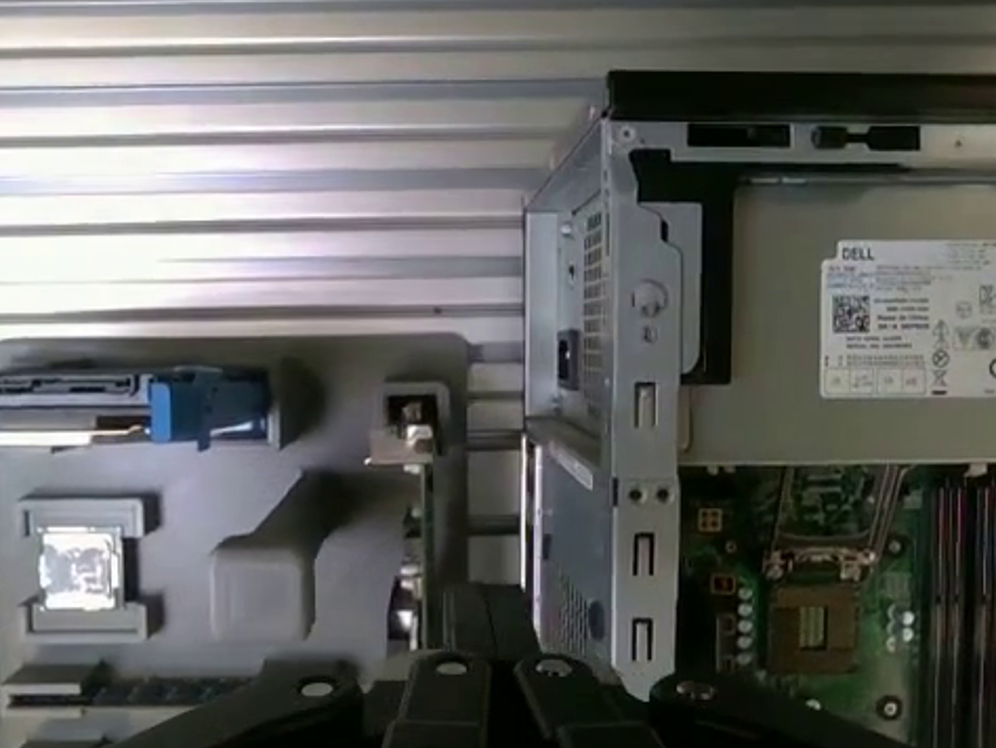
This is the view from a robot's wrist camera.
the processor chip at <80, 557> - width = 0.04 m
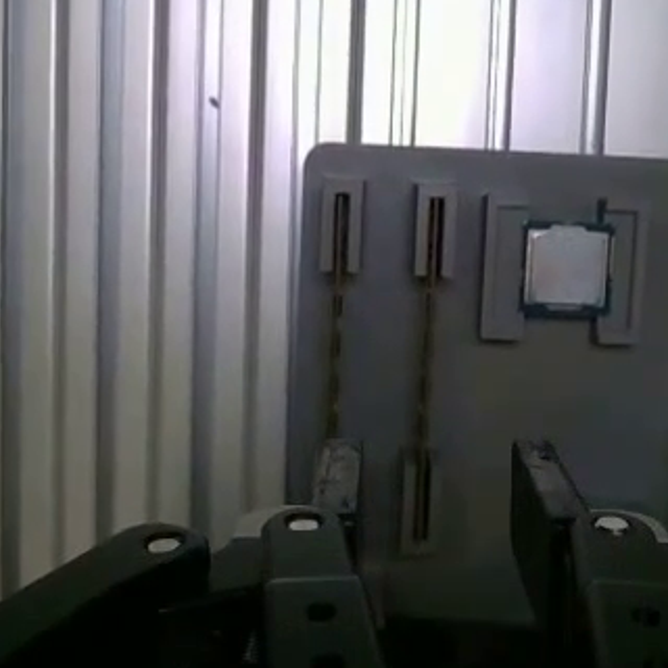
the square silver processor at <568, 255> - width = 0.03 m
